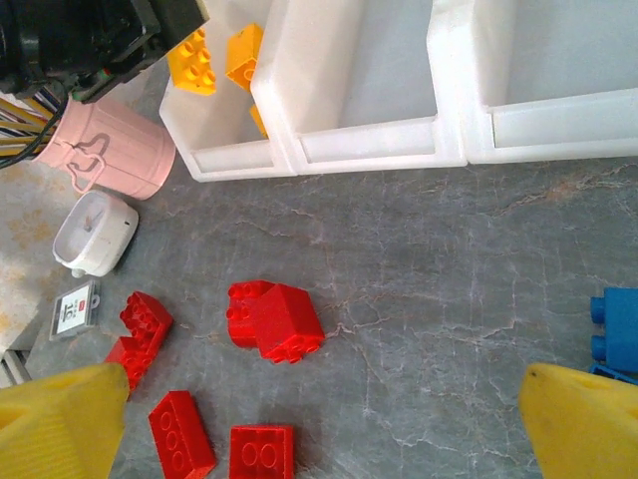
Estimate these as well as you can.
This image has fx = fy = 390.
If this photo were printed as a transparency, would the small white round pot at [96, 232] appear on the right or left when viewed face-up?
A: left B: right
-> A
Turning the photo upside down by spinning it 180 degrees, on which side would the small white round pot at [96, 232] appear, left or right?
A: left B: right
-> B
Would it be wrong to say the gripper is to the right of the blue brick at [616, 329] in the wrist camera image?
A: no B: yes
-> B
